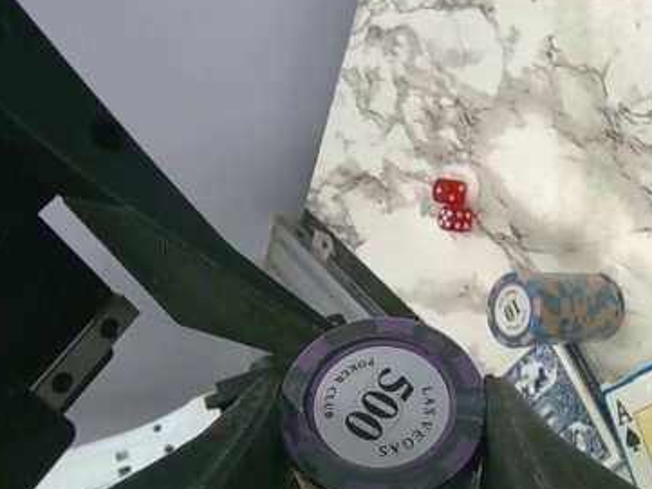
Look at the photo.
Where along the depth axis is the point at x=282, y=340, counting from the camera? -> about 7 inches
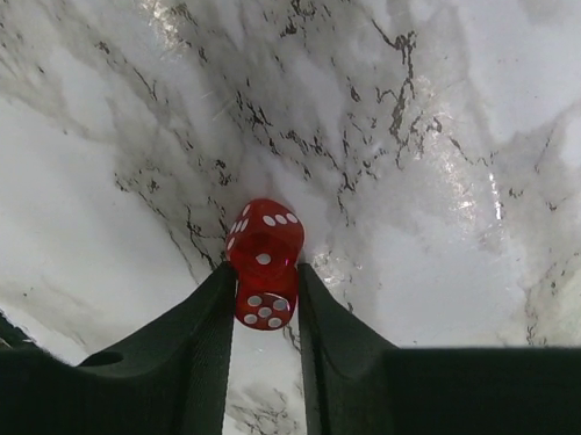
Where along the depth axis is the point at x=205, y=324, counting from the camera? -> about 4 inches
